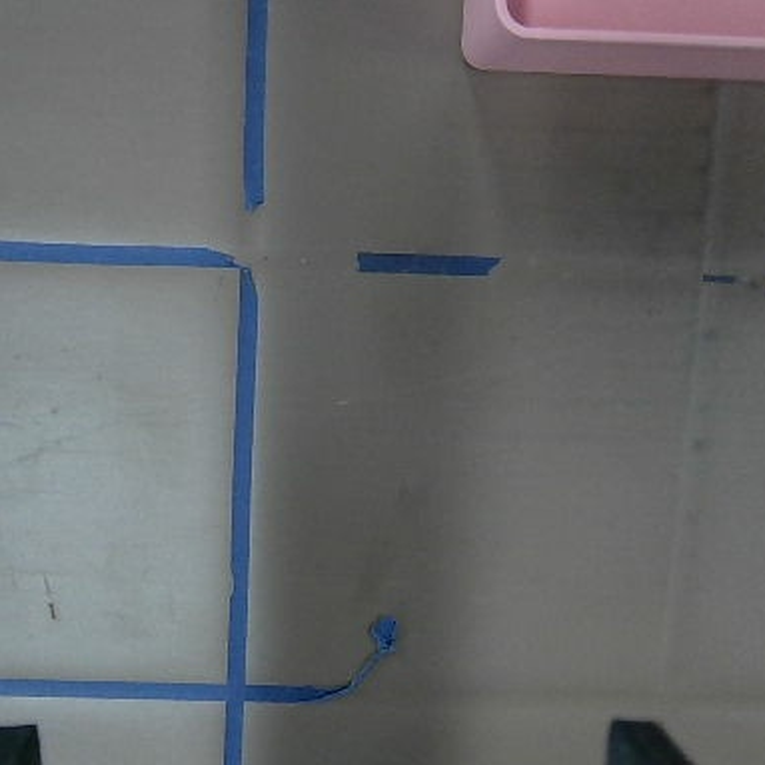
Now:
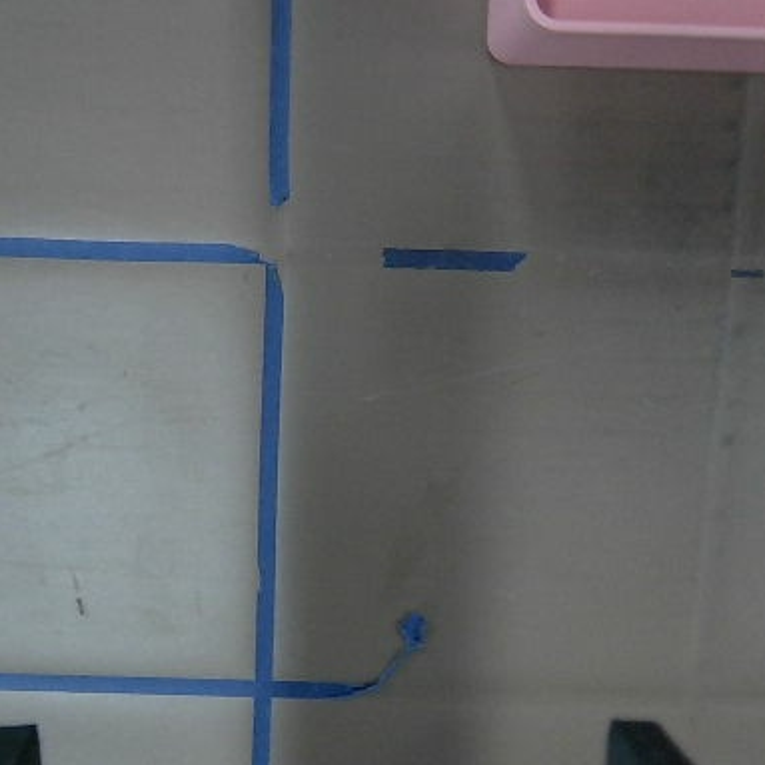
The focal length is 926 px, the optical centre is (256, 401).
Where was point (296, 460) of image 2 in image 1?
[270, 464]
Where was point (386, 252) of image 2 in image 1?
[360, 256]
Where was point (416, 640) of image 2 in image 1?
[388, 643]
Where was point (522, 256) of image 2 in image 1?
[496, 261]
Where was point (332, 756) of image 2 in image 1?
[306, 760]
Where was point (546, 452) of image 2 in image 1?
[519, 456]
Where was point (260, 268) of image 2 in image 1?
[235, 272]
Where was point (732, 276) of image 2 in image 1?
[703, 282]
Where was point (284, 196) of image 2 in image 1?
[259, 200]
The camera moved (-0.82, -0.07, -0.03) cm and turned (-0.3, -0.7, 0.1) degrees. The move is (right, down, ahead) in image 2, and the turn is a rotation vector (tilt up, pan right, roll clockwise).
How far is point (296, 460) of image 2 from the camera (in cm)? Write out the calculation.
In image 1: (270, 464)
Lens distortion: small
Without the rotation = (270, 464) rotated by (0.3, 0.7, -0.1) degrees = (281, 459)
Disparity in x = 281 − 296 = -15 px
Pixels from centre = 281 − 256 = 25 px
Depth = (focal length × move right − pixels from centre × move ahead) / disparity = (926 × (-0.82) − 25 × (-0.03)) / (-15) = (-759.32 − (-0.75)) / (-15) = -758.57 / (-15) = 50.6 cm
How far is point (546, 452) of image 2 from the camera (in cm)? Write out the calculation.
In image 1: (519, 456)
Lens distortion: small
Without the rotation = (519, 456) rotated by (0.3, 0.7, -0.1) degrees = (531, 451)
Disparity in x = 531 − 546 = -15 px
Pixels from centre = 531 − 256 = 275 px
Depth = (focal length × move right − pixels from centre × move ahead) / disparity = (926 × (-0.82) − 275 × (-0.03)) / (-15) = (-759.32 − (-8.25)) / (-15) = -751.07 / (-15) = 50.1 cm
